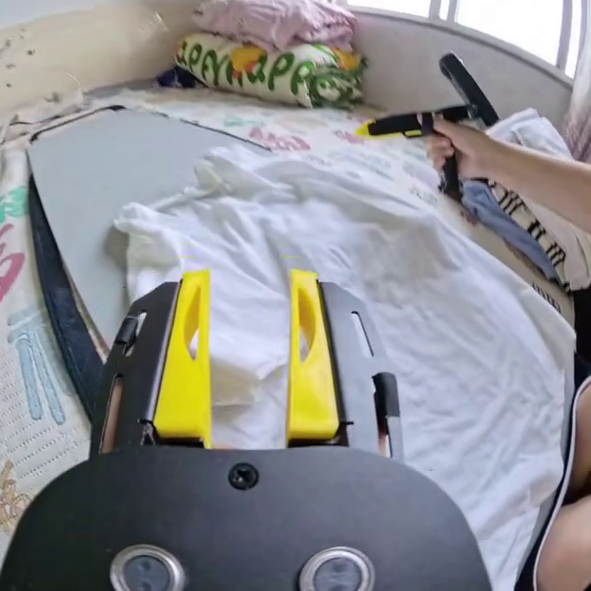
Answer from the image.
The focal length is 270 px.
Prompt: Ranking the spot at pixel x=404, y=64 and the spot at pixel x=305, y=132 by distance from the camera, which comes out farther?
Response: The spot at pixel x=404, y=64.

Prompt: How much farther off is the spot at pixel x=248, y=230 than the spot at pixel x=51, y=374? A rough figure will do.
Response: 235 mm.

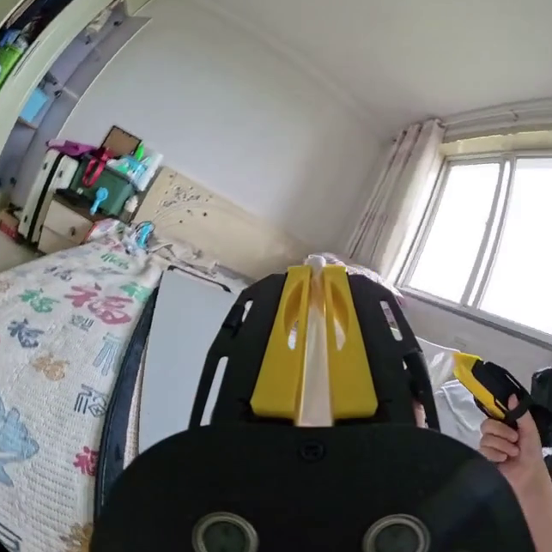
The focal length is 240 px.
Prompt: Ranking the spot at pixel x=418, y=135 and the spot at pixel x=345, y=54 by distance from the camera, which comes out farther?
Response: The spot at pixel x=418, y=135.

Prompt: How much farther off is the spot at pixel x=414, y=174 than the spot at pixel x=171, y=302? A rough figure will do.
Response: 1505 mm.

